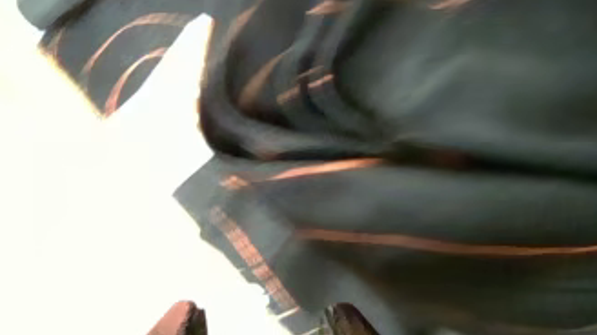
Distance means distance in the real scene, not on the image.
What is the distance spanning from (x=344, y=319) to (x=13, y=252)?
161 millimetres

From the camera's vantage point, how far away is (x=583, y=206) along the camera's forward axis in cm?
9.0

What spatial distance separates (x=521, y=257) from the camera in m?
0.10

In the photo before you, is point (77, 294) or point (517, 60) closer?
point (517, 60)

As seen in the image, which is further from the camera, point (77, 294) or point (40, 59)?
point (77, 294)

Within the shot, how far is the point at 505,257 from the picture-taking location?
9.8 cm

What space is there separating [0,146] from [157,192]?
6.7 cm

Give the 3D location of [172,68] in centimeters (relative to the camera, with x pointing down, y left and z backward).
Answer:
(-2.5, 3.2, -14.4)

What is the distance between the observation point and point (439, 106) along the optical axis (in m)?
0.09

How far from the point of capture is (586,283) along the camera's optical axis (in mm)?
95

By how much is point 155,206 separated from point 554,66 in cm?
11.3

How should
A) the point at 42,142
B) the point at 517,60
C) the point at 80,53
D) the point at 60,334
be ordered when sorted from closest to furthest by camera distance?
the point at 517,60
the point at 80,53
the point at 42,142
the point at 60,334

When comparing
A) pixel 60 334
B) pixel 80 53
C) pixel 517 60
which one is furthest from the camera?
pixel 60 334

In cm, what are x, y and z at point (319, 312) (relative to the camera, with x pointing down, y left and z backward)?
(3.2, -0.4, -13.4)

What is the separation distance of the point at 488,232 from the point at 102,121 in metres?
0.11

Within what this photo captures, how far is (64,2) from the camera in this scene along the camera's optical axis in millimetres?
149

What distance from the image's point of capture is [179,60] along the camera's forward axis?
0.469ft

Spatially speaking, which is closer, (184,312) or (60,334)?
(184,312)

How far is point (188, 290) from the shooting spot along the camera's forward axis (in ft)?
0.56

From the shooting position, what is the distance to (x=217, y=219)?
0.15m

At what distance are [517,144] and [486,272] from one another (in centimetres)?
2.3

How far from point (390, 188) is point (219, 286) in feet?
0.26

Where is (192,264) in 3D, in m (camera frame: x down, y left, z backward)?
(0.027, 0.030, -0.165)
